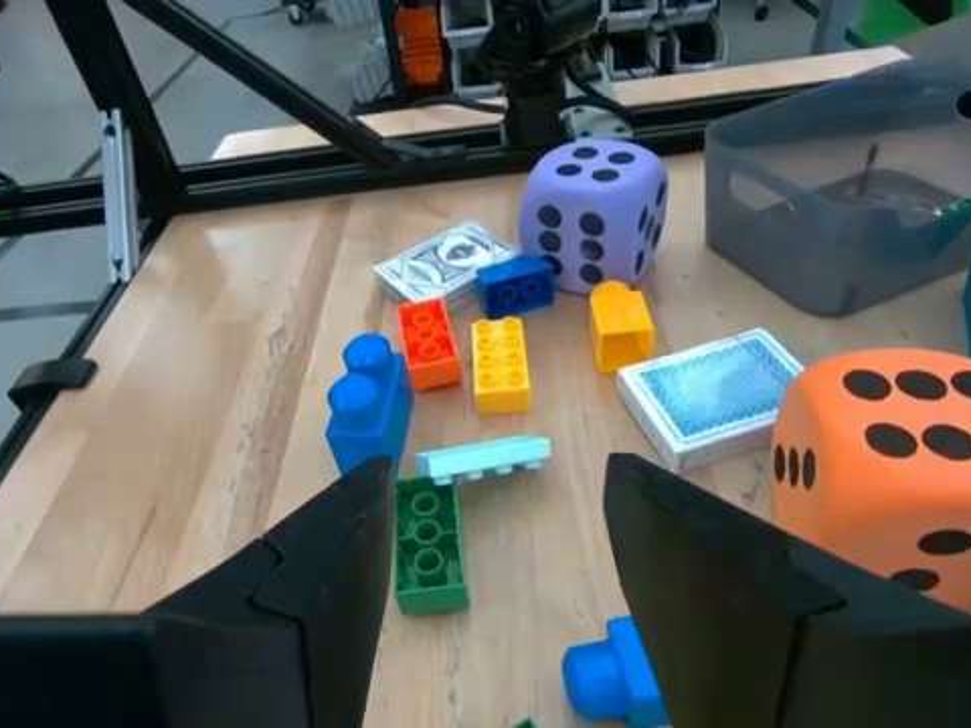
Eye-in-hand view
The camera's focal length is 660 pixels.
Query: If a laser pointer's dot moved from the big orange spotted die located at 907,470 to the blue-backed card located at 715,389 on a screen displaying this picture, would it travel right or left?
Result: left
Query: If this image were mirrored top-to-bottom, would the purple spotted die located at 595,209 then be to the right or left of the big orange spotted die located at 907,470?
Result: left
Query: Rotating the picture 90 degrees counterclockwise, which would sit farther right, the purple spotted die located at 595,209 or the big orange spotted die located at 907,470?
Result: the big orange spotted die
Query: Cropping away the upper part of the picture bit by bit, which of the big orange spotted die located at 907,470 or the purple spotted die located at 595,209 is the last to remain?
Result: the big orange spotted die
